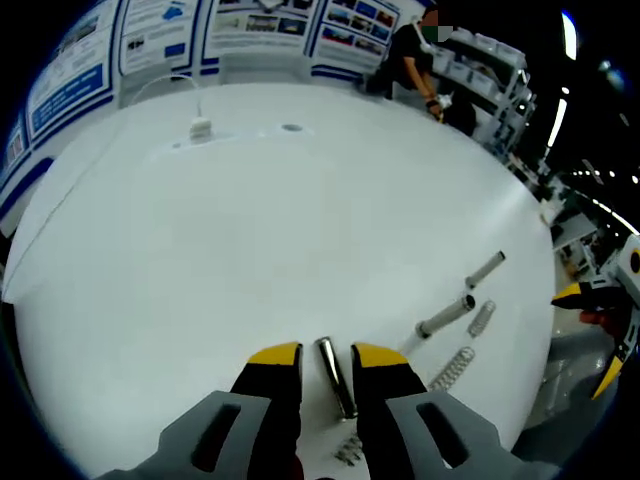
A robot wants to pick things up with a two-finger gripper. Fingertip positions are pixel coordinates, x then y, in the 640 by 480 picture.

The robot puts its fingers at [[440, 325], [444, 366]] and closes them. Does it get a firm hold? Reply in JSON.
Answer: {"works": false, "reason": "finger_hits_object"}

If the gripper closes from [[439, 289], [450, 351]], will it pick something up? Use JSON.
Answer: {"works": true}

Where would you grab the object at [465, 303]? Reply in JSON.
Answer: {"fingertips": [[441, 300], [445, 338]]}

